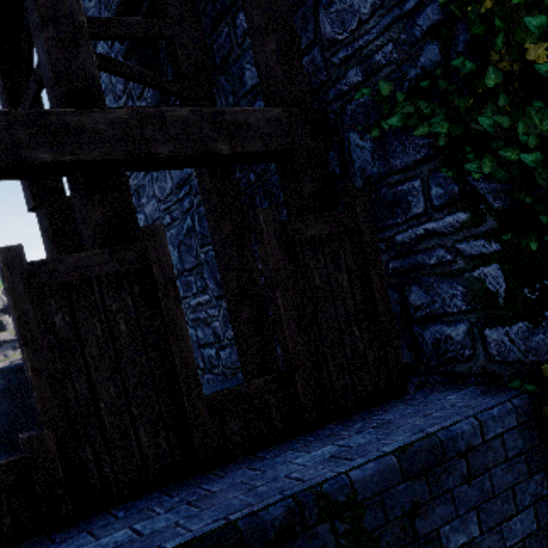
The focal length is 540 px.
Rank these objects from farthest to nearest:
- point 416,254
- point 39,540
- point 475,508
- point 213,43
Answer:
1. point 213,43
2. point 416,254
3. point 475,508
4. point 39,540

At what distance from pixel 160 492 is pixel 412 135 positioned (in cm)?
339

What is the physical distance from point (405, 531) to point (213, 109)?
344 cm

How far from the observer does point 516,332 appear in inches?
169

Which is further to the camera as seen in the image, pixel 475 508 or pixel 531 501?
pixel 531 501

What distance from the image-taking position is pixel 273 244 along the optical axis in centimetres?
417

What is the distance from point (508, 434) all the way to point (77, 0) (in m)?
4.36

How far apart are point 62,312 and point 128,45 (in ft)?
20.3

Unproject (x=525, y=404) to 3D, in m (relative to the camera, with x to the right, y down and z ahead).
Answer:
(1.69, 0.93, 4.04)

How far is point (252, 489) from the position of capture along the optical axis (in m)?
3.03

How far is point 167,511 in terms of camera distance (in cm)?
289

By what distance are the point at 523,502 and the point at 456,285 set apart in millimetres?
1676

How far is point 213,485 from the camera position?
3.21m

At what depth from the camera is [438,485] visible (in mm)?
3426

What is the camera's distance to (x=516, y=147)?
3927 mm

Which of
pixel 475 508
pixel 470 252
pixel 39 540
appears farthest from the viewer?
pixel 470 252

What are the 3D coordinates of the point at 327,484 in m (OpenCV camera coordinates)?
(0.29, 1.17, 2.97)

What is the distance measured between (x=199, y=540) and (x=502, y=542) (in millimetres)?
2282

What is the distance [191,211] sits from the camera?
8.40m

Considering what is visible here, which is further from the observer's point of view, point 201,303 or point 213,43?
point 201,303

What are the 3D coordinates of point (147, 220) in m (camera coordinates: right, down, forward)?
(-2.36, -0.95, 10.00)

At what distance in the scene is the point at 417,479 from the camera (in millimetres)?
3335
